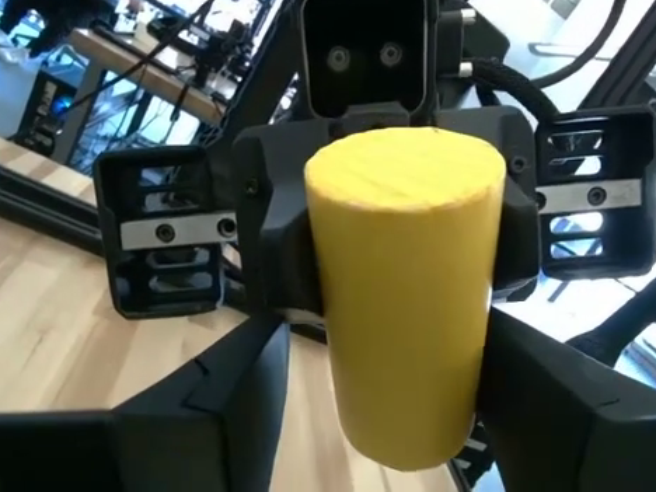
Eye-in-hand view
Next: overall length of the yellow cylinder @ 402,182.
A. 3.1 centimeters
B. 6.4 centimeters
B
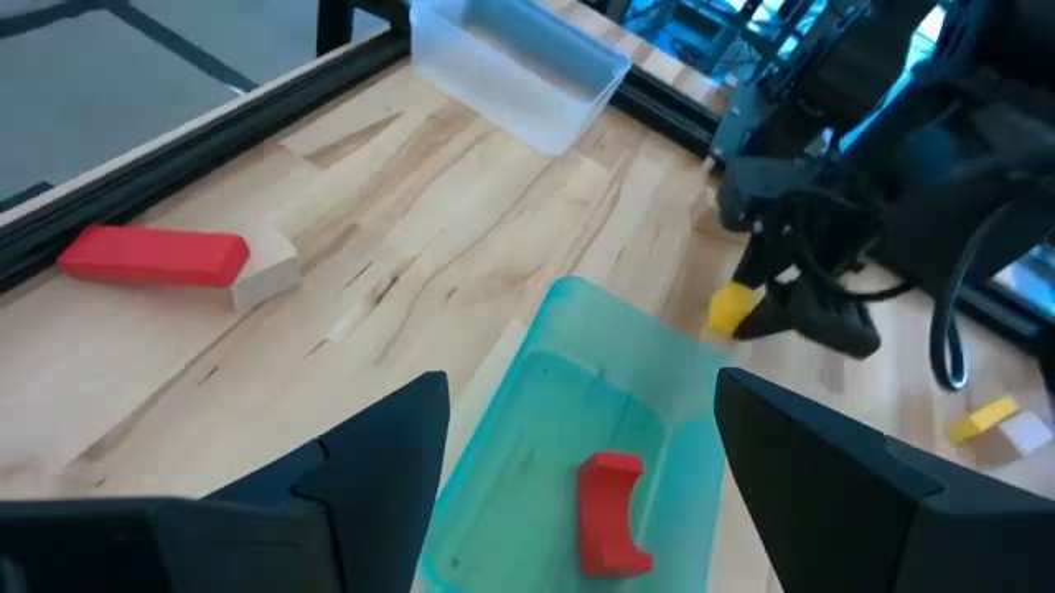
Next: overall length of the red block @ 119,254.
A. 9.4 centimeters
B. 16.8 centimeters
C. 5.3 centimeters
A
